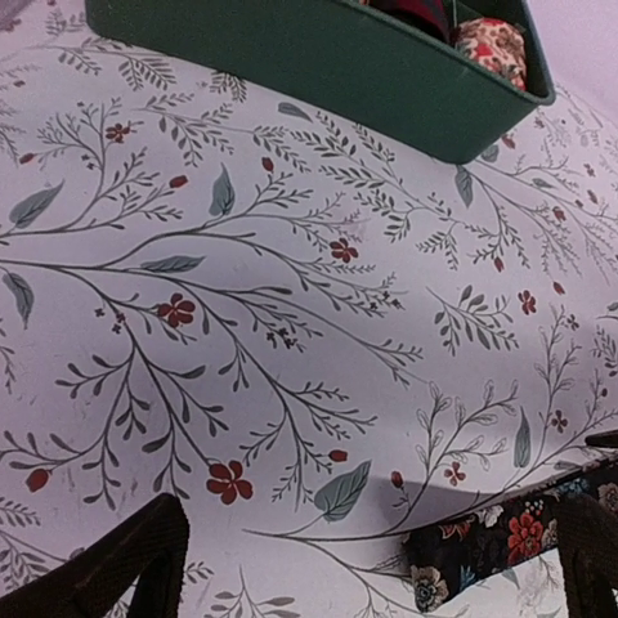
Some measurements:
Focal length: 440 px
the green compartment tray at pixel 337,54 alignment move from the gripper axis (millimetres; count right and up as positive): [-20, 118]
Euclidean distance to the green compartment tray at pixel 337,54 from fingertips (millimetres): 225
